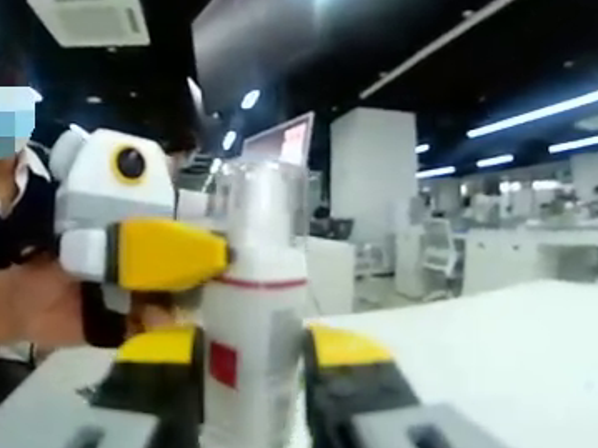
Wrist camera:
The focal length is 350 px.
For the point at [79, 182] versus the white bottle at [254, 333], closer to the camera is the white bottle at [254, 333].
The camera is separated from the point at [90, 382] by 31.8 cm.
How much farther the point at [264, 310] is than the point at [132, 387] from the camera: 3.5 cm.
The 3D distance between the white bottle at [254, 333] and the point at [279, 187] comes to 4.8 cm.
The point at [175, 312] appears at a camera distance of 19.6 cm.
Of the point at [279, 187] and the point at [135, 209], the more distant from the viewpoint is the point at [135, 209].
